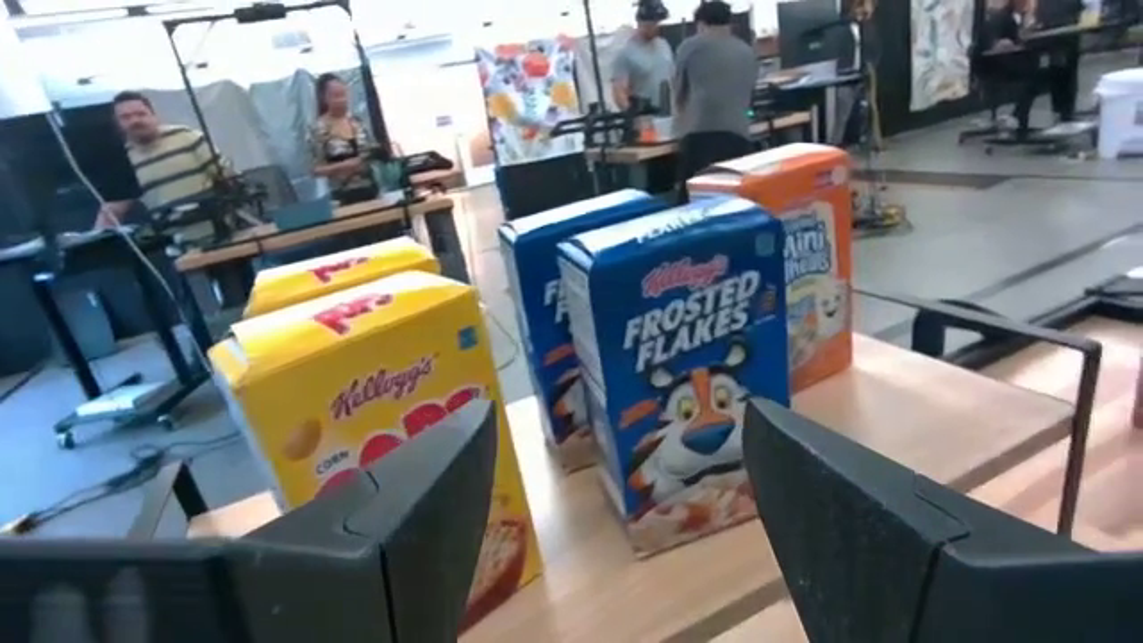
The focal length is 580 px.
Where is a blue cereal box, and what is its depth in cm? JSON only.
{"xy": [675, 274], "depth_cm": 19.3}
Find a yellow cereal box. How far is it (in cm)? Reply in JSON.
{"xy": [295, 283], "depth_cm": 22.3}
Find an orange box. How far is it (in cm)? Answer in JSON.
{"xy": [792, 177], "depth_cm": 28.0}
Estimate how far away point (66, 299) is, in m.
3.569
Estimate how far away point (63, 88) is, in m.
3.428
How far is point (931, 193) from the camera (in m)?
4.379
